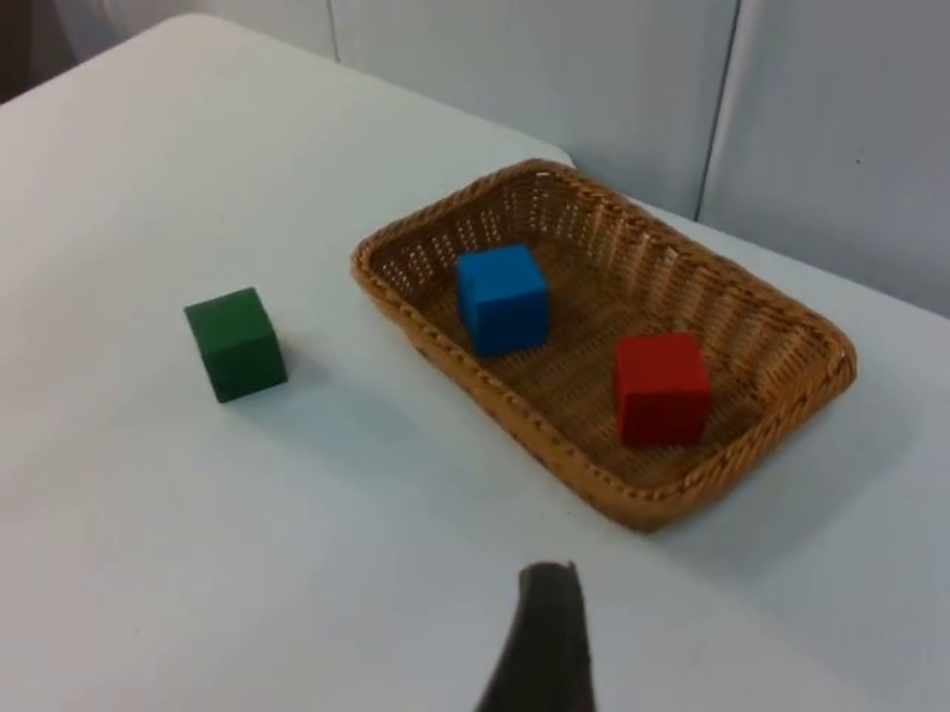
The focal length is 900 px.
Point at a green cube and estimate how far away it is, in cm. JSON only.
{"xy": [235, 343], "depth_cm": 57.5}
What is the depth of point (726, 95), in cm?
67.5
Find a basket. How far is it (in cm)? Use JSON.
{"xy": [711, 490], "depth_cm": 47.3}
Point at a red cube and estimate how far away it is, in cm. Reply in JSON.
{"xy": [661, 390], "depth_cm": 52.1}
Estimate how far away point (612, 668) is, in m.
0.475
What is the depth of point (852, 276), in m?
0.706
